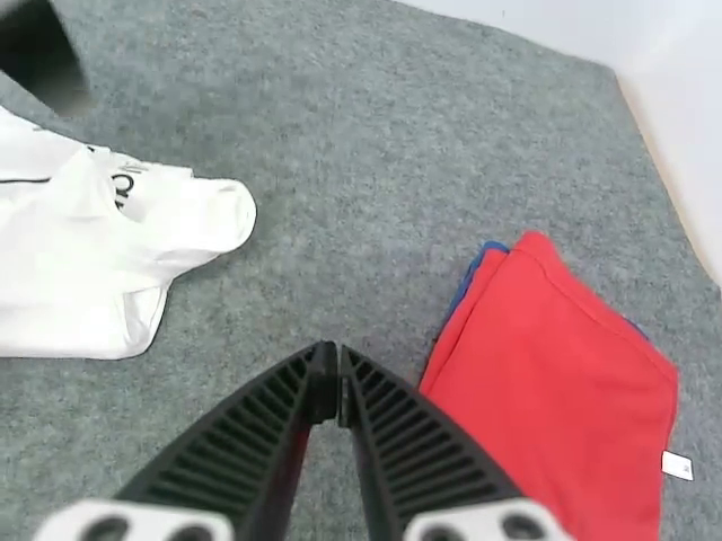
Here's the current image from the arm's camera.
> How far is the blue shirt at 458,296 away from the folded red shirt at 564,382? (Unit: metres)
0.083 m
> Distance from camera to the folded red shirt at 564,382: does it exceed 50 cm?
no
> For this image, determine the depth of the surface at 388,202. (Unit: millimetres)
383 mm
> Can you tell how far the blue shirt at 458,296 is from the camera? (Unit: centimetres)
33.5 cm
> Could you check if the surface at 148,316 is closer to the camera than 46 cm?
yes
